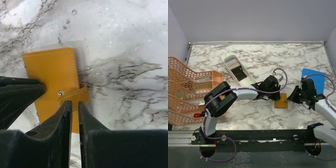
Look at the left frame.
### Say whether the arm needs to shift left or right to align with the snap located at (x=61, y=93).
Left

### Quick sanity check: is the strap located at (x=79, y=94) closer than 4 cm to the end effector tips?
Yep

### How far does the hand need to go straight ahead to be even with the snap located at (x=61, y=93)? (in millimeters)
28 mm

